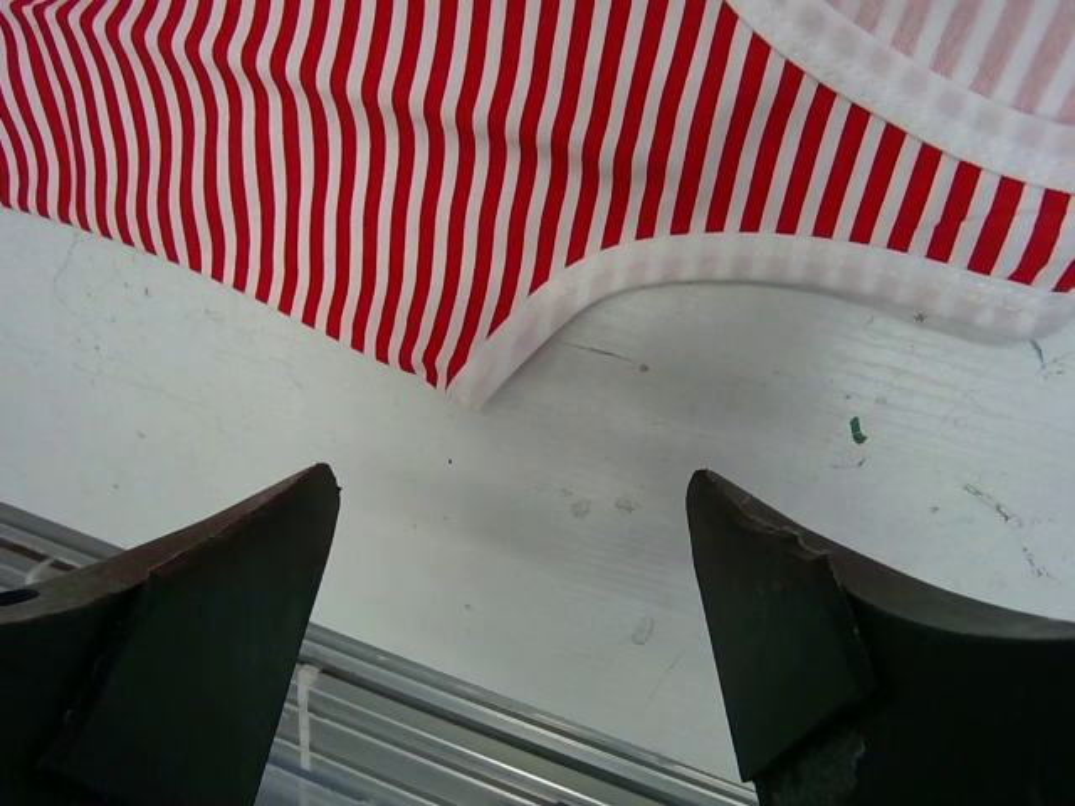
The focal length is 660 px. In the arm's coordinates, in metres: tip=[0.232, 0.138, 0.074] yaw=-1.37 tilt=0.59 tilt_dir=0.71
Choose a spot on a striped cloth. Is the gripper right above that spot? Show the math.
Striped cloth: pixel (387, 168)
Going straight down, the gripper lands at: (582, 394)
Offset right in the picture: about -0.061 m
Offset up in the picture: about 0.066 m
Picture right, in the arm's axes = (cos(yaw), sin(yaw)) = (cos(-1.37), sin(-1.37)) = (0.199, -0.980)
Picture up, in the arm's axes = (-sin(yaw), cos(yaw)) = (0.980, 0.199)
Move = offset right * picture right + offset up * picture up = -0.061 * (0.199, -0.980) + 0.066 * (0.980, 0.199) = (0.053, 0.073) m
New position = tip + move = (0.232, 0.138) + (0.053, 0.073) = (0.285, 0.211) m
Length of the move = sqrt(0.053^2 + 0.073^2) = 0.090 m
Lined up (within 0.02 m)? 0.090 >= 0.02, so no
